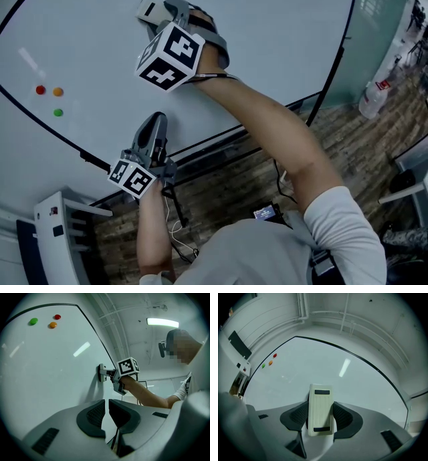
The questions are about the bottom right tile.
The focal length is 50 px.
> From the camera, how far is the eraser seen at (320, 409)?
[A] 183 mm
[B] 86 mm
B
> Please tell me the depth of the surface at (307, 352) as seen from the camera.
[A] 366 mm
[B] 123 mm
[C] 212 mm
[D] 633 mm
C
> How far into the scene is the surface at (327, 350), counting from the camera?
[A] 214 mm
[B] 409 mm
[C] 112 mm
A
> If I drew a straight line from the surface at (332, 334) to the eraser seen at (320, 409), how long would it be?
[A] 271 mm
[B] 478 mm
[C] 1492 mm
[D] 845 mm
C
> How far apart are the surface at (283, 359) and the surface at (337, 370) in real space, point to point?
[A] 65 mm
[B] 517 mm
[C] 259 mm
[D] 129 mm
C
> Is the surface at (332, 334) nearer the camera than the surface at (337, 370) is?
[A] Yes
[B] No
B
